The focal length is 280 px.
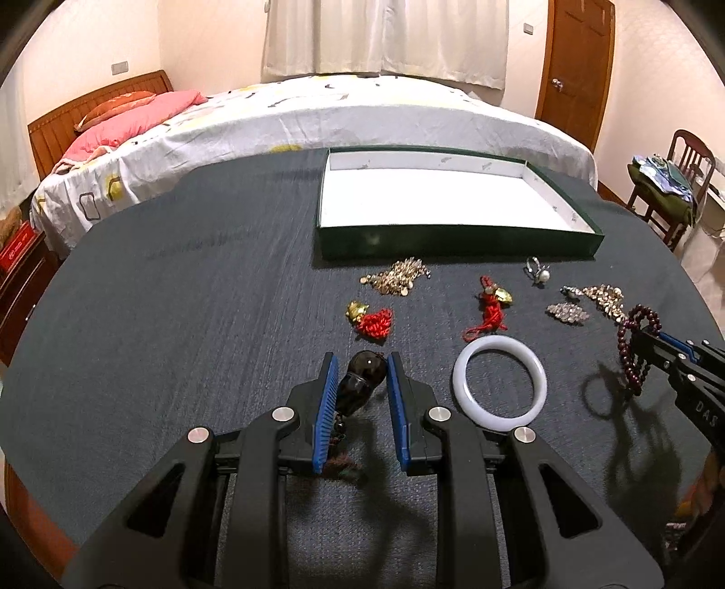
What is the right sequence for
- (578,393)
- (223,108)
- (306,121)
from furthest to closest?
1. (223,108)
2. (306,121)
3. (578,393)

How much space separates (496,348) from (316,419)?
15.1 cm

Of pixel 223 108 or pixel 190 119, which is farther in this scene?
pixel 223 108

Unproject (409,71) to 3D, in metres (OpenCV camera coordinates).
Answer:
(0.305, -1.454, 1.396)

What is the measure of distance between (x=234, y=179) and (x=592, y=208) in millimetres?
621

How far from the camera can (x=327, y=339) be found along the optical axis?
0.624ft

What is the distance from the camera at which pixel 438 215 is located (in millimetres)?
297

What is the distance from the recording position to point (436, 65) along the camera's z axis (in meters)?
1.34

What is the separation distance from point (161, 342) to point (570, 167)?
897 millimetres

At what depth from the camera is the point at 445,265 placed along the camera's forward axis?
243 mm

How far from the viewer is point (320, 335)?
19.2 centimetres

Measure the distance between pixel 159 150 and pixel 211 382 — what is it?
2.269 feet

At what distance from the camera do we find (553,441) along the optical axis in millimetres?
130

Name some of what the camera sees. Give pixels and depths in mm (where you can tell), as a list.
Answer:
- tabletop [181,295]: 216 mm
- pearl ring [537,272]
- white bangle [499,385]
- dark pendant [360,383]: 109 mm

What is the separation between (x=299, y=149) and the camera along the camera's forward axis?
54.0cm

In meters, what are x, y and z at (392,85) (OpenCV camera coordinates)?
(0.120, -0.853, 0.918)

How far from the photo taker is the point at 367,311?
20.7 centimetres

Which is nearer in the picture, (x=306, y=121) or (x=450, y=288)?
(x=450, y=288)
